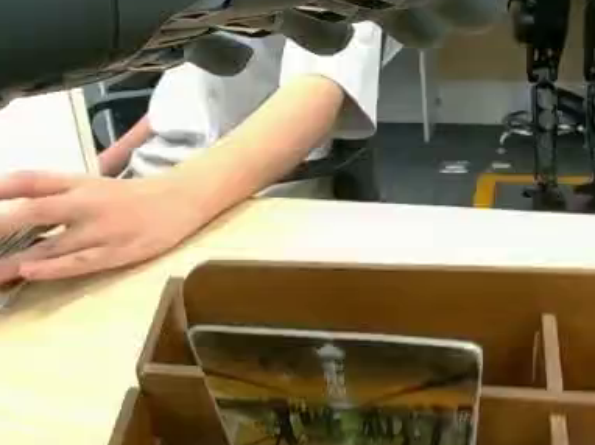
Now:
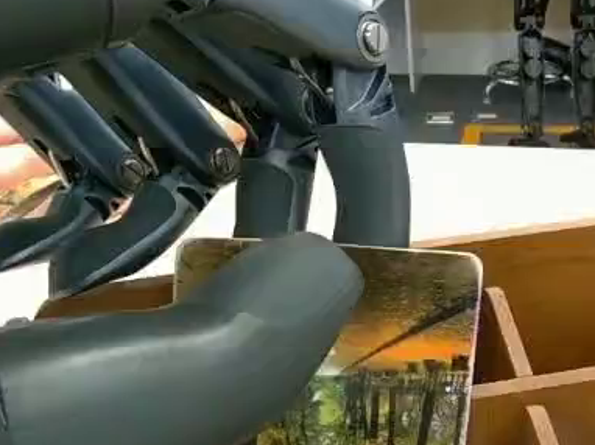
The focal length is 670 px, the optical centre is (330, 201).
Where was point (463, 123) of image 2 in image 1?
[477, 173]
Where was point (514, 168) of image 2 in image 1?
[516, 234]
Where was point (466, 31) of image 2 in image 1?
[481, 80]
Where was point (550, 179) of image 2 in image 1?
[552, 246]
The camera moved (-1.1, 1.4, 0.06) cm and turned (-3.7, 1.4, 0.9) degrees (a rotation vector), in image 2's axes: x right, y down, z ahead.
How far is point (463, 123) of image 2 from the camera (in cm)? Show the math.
In image 1: (477, 173)
Lens distortion: small
With the camera's turn undone = (477, 173) rotated by (3.7, -1.4, -0.9) degrees = (460, 128)
Disparity in y = 128 − 123 = 5 px, too small to triangulate
Depth by eye ≈ 236.7 cm
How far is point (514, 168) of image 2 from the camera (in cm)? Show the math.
In image 1: (516, 234)
Lens distortion: small
With the camera's turn undone = (516, 234) rotated by (3.7, -1.4, -0.9) degrees = (498, 188)
Disparity in y = 188 − 168 = 20 px
Pixels from centre = 188 − 201 = -13 px
Depth = (focal length × move down − pixels from centre × move ahead) ÷ disparity = (670 × 1.4 − (-13) × 0.06) ÷ 20 = (938 − (-0.78)) ÷ 20 = 938.78 ÷ 20 = 46.9 cm
